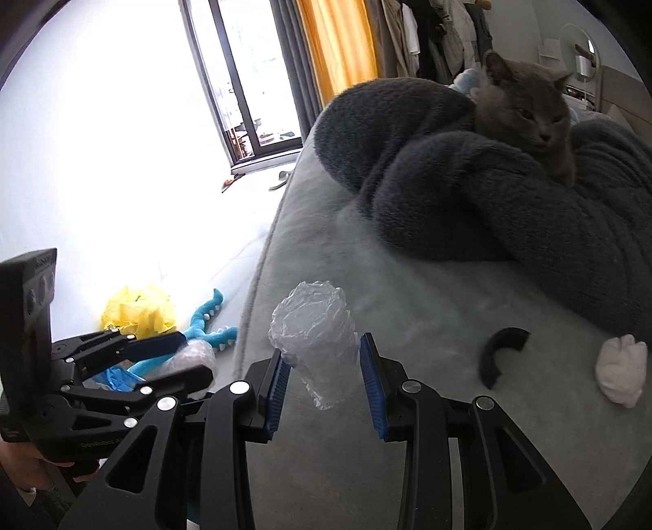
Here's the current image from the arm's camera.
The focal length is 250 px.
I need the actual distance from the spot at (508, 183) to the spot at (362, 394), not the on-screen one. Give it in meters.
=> Roughly 0.185 m
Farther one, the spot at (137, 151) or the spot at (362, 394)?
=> The spot at (137, 151)
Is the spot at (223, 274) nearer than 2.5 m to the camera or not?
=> Yes
